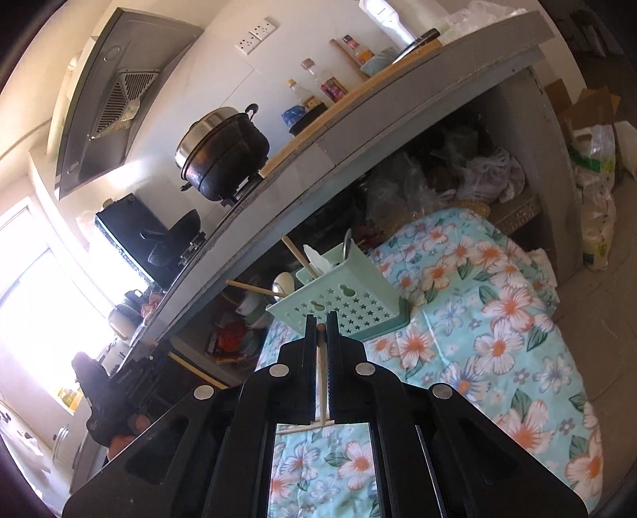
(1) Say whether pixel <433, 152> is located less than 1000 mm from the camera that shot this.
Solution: yes
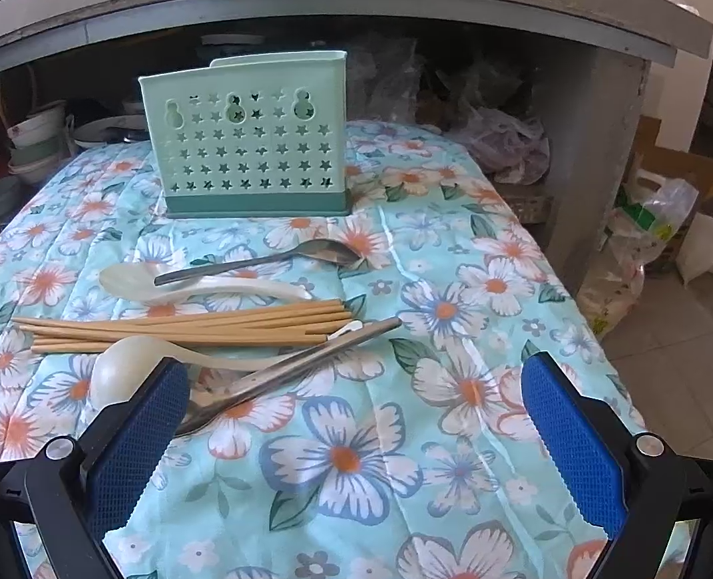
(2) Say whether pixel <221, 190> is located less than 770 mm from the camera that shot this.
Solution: yes
